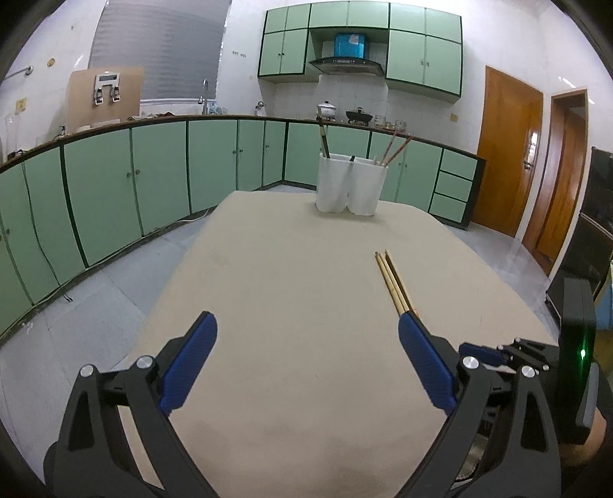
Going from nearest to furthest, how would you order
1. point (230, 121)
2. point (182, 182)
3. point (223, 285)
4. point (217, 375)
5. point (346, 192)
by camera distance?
point (217, 375), point (223, 285), point (346, 192), point (182, 182), point (230, 121)

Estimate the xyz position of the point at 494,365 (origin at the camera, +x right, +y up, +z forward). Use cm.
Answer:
(18.4, -11.2, 15.7)

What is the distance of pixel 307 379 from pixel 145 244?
1.522 m

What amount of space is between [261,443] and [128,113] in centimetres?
171.7

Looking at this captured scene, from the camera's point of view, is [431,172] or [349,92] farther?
[349,92]

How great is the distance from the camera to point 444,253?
411mm

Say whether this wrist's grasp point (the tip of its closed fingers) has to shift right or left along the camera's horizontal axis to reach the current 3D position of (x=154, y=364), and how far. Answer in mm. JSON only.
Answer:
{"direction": "left", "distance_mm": 54}

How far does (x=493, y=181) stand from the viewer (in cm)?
209.7

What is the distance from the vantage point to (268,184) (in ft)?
7.999

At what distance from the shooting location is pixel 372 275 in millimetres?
326

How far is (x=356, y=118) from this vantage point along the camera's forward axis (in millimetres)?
2239

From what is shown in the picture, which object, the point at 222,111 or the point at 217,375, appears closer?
the point at 217,375

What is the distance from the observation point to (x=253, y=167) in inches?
82.01

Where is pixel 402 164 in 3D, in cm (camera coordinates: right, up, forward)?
(93.7, 85.8, 207.7)

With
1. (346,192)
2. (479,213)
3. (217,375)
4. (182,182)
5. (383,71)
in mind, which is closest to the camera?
(217,375)

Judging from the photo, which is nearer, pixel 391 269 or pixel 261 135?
pixel 391 269

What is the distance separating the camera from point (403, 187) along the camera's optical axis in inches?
85.69

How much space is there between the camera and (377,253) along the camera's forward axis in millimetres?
379

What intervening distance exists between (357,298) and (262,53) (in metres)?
3.196

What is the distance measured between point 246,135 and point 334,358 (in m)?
2.058

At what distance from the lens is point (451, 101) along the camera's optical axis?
1.842m

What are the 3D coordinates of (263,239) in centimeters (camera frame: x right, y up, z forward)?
(-7.3, 2.0, 38.7)

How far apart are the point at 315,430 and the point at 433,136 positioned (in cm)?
294.7

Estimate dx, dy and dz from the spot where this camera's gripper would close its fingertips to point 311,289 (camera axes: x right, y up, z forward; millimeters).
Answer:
(5, -12, 159)

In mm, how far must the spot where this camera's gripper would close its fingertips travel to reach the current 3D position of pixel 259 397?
95

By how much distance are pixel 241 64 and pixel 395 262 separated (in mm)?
2863

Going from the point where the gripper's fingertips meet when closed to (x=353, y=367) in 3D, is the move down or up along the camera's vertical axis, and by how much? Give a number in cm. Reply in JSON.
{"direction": "down", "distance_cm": 7.1}
